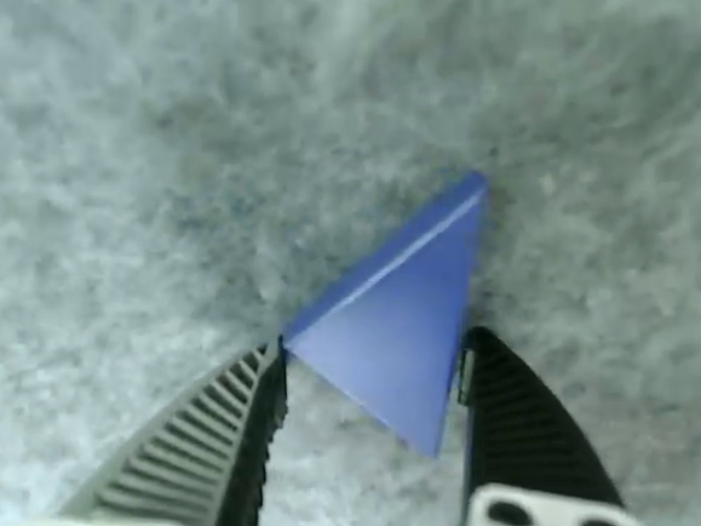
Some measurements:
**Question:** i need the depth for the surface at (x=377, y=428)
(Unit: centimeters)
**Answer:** 14.3 centimeters

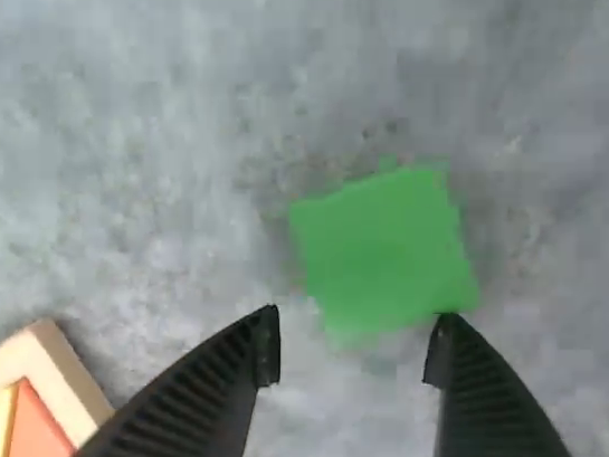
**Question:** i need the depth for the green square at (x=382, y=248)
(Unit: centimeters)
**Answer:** 12.1 centimeters

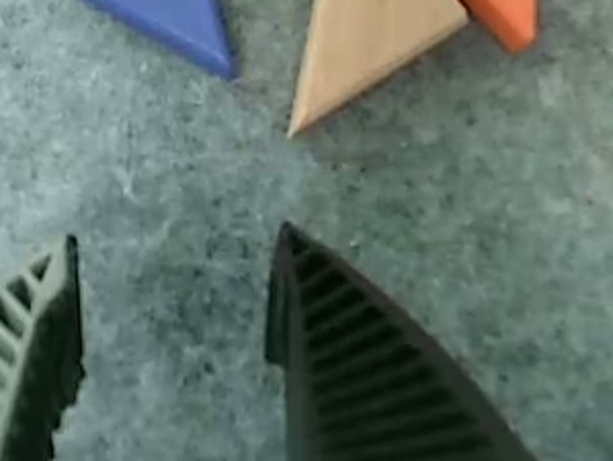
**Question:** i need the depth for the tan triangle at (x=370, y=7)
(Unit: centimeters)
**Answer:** 15.6 centimeters

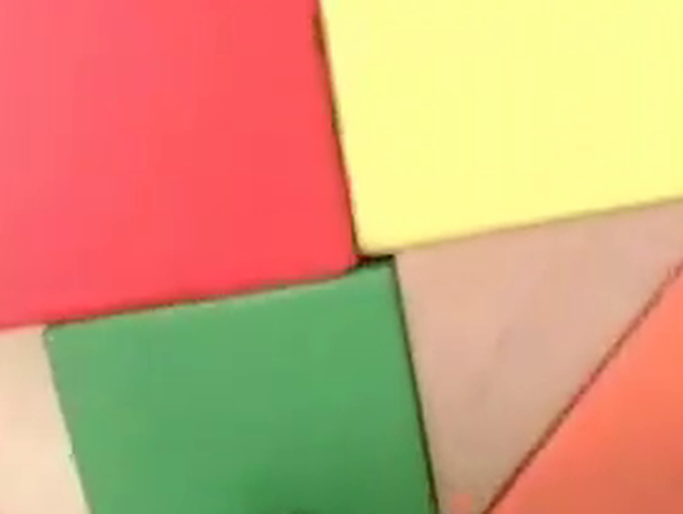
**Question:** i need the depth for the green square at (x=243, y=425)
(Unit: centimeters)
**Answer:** 12.3 centimeters

